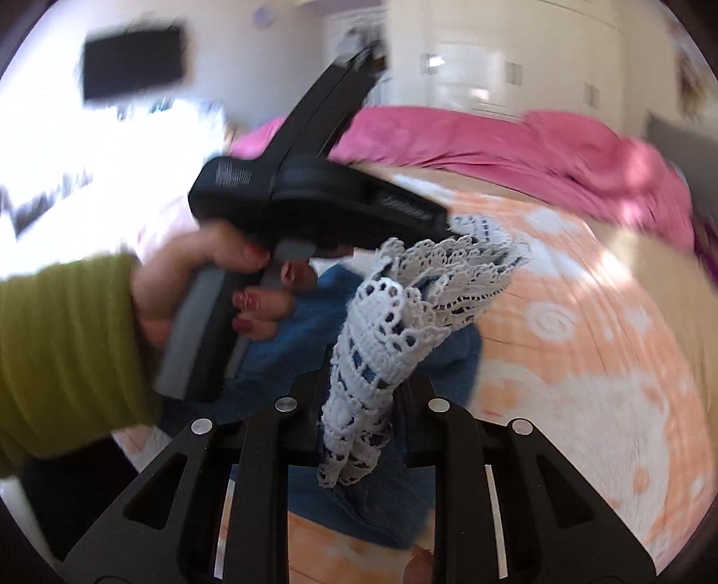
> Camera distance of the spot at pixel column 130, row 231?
0.512 metres
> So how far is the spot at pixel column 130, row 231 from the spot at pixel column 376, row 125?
0.791 metres
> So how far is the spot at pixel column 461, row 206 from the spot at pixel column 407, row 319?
0.485 metres
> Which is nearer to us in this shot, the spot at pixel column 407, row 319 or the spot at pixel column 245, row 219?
the spot at pixel column 407, row 319
